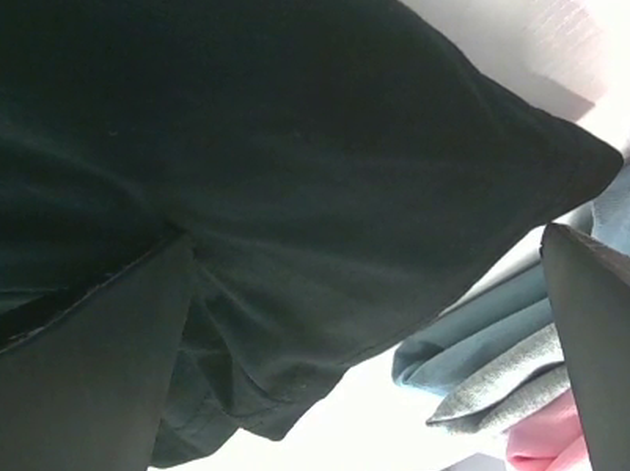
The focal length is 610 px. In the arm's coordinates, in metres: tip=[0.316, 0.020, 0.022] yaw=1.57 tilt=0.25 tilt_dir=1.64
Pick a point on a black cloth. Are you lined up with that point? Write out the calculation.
Black cloth: at (123, 54)
Where the gripper would land: (365, 240)
Offset right in the image ≈ -0.038 m
Offset up in the image ≈ 0.065 m
Image right, in the arm's axes = (cos(yaw), sin(yaw)) = (cos(1.57), sin(1.57)) = (0.001, 1.000)
Image up, in the arm's axes = (-sin(yaw), cos(yaw)) = (-1.000, 0.001)
Move = offset right × image right + offset up × image up = -0.038 × (0.001, 1.000) + 0.065 × (-1.000, 0.001) = (-0.065, -0.038) m
Target = tip + move = (0.316, 0.020) + (-0.065, -0.038) = (0.251, -0.018) m
Distance to move = √((-0.065)² + (-0.038)²) = 0.075 m
Lined up (within 0.02 m)? 0.075 ≥ 0.02, so no
